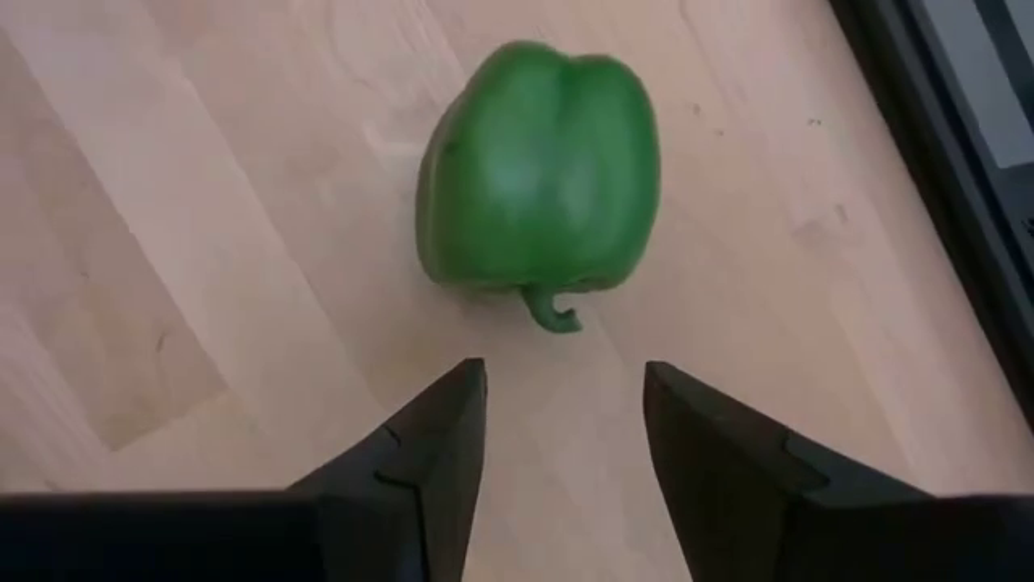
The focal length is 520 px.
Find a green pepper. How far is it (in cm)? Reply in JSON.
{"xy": [540, 164], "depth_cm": 14.3}
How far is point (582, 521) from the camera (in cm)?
21.9
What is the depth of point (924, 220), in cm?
23.5
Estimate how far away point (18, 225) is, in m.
0.191
